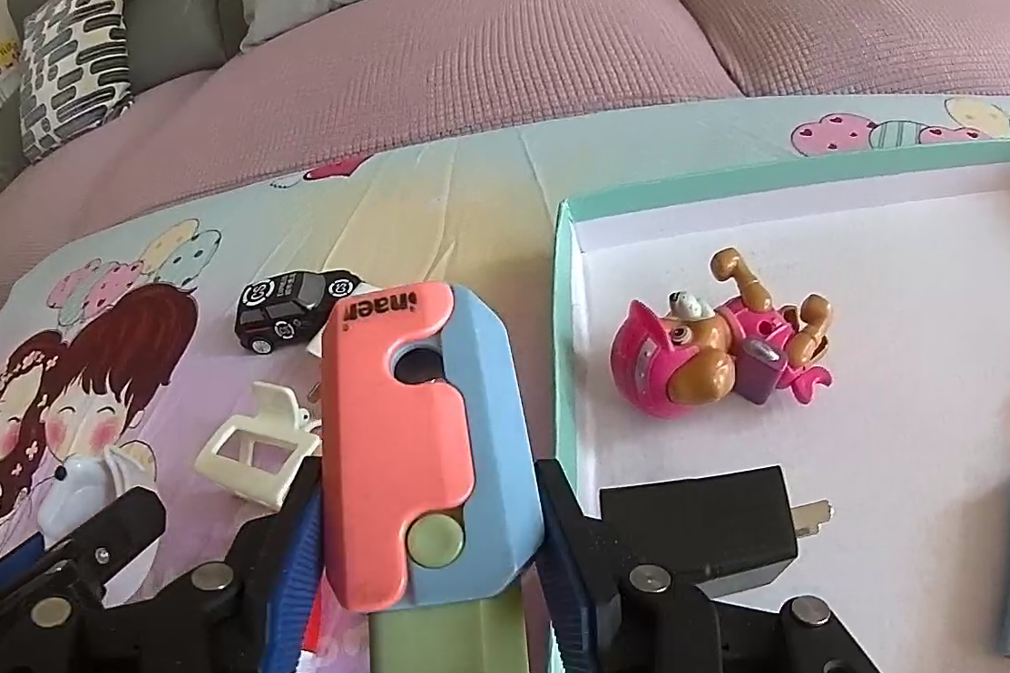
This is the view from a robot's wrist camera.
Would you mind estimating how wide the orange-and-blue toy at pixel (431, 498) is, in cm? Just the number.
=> 4.0
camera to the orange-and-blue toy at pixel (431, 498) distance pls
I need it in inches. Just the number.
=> 3.8
